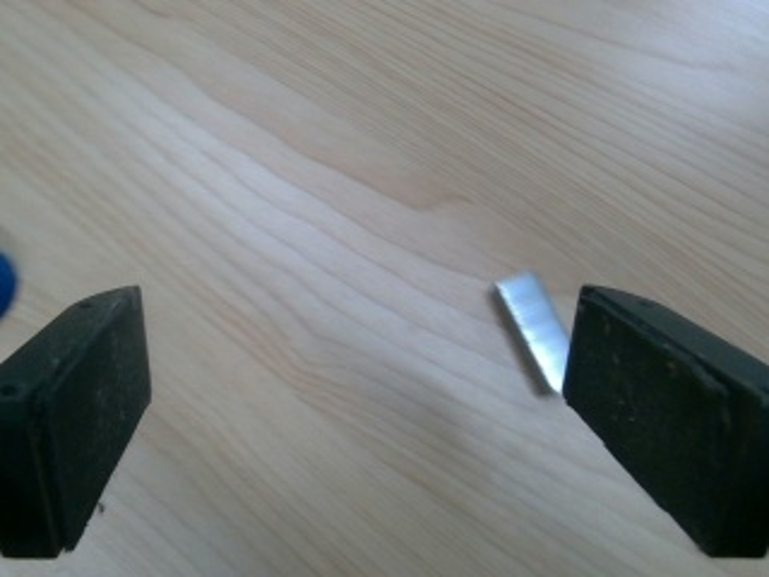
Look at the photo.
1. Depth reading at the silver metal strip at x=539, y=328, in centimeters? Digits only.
15.4
